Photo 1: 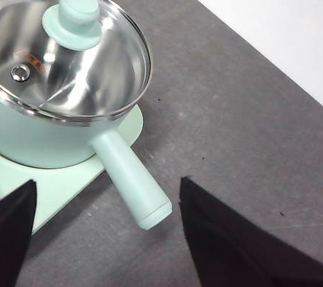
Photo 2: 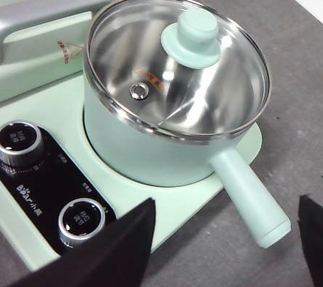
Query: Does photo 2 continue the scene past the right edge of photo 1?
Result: no
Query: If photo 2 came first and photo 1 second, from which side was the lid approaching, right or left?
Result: right
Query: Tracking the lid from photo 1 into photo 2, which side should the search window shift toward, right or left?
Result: right
